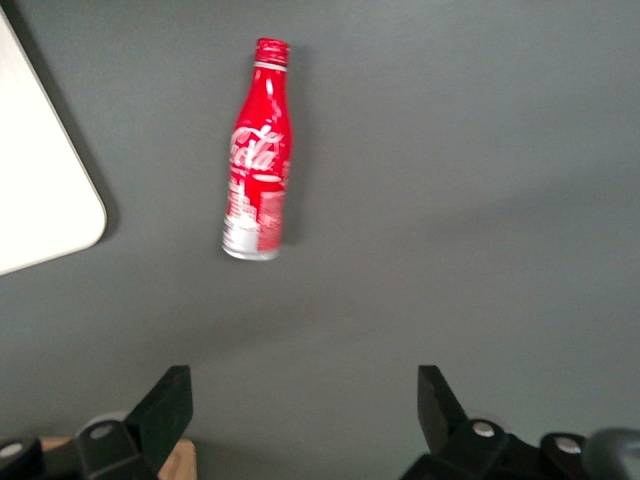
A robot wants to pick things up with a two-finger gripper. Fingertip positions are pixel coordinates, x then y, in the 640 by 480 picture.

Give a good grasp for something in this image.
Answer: [[220, 147], [302, 159]]

